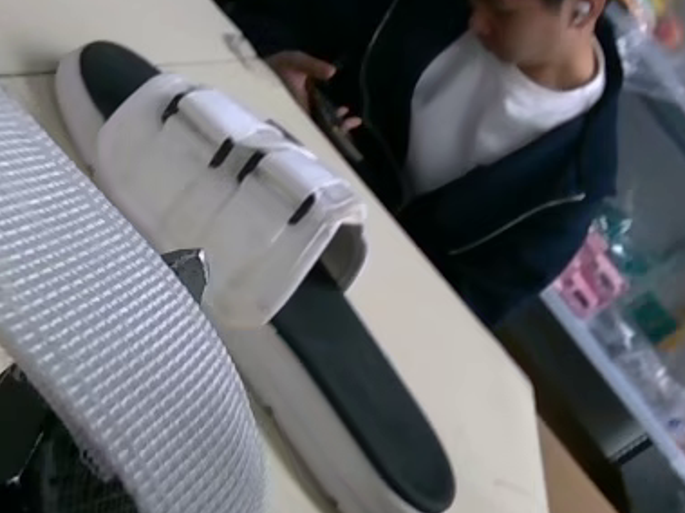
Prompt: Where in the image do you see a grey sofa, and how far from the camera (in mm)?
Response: I'd need a view that shows the grey sofa, and this one doesn't.

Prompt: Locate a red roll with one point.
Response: There isn't a red roll in this view.

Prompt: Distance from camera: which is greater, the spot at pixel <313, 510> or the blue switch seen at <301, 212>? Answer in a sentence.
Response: I'd need a view that shows the blue switch, and this one doesn't.

Prompt: How far is the spot at pixel <510, 154> from where the picture was taken, in mm? Tell me briefly.
Response: Somewhere near 904 mm.

Prompt: For the strap seen at <42, 275> and the spot at pixel <221, 246>, which is farther from the camera? Tell me briefly.
Response: My answer is the spot at pixel <221, 246>.

